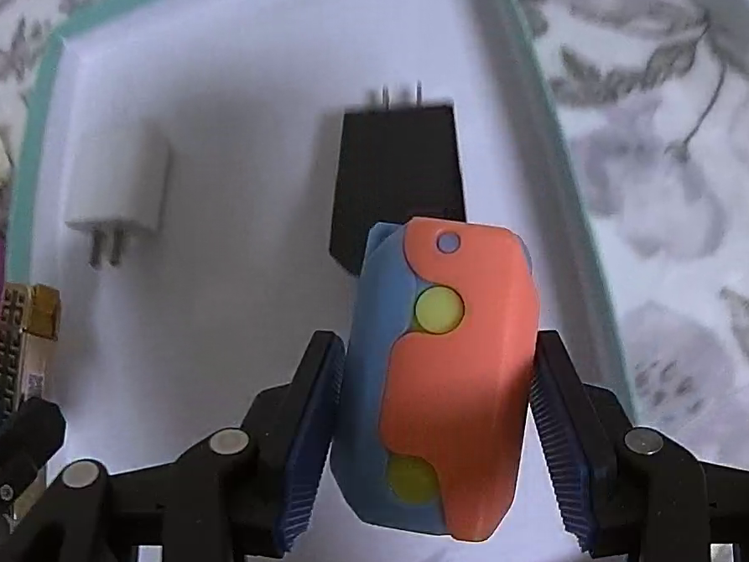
If the photo were rotated 180 degrees, which side of the white charger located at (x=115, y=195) would the orange-and-blue toy be on, right or left? -> left
Which side of the image centre is crowded by the white charger, left or right? -> left
If a gradient fades the image to black at its top edge, which of the white charger or the orange-and-blue toy would be dimmed more? -> the white charger
In top-left-origin pixel coordinates, is the y of the white charger minus the y of the orange-and-blue toy negative or positive? -> negative
If someone denied that the white charger is nearer the camera than the orange-and-blue toy, would they be right or wrong? -> right
